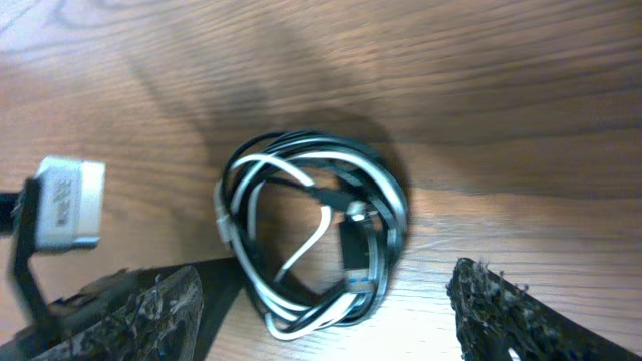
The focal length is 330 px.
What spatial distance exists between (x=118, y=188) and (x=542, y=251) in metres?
0.335

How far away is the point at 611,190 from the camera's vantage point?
5.63 inches

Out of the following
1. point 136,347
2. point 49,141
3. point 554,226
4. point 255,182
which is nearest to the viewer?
point 136,347

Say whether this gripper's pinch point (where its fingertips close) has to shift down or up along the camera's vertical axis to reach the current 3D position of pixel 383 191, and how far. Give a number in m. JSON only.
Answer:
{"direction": "up", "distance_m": 0.028}

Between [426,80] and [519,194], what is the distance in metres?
0.078

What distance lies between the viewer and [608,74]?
0.485 feet

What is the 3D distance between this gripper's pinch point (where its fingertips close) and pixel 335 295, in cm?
9.1

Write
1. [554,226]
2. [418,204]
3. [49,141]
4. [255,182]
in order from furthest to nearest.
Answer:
1. [49,141]
2. [255,182]
3. [418,204]
4. [554,226]

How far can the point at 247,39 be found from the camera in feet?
0.826

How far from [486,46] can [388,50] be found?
0.054m

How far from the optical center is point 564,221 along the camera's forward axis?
15.0cm

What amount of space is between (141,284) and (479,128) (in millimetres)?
182

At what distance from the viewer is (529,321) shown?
62mm

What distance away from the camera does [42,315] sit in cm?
13.6

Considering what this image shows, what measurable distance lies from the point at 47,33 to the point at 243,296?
435 mm

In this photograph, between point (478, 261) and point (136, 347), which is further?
point (478, 261)

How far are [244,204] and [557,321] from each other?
175 mm

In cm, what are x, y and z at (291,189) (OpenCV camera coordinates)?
(-1.8, 0.7, 21.9)

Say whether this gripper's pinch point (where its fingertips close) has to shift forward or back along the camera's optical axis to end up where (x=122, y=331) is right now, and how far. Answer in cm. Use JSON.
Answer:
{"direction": "back", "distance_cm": 3.3}

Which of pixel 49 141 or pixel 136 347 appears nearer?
pixel 136 347

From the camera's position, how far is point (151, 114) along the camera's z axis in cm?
29.6

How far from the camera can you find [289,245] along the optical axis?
0.708ft

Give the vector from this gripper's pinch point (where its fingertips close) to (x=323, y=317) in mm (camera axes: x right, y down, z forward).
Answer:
(3, 42, 85)

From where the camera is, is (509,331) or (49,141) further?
(49,141)

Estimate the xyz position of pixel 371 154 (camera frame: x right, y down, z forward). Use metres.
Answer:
(0.030, -0.013, 0.181)

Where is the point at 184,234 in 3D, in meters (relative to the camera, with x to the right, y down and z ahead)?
(-0.108, 0.045, 0.262)

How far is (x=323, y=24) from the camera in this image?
22.2 cm
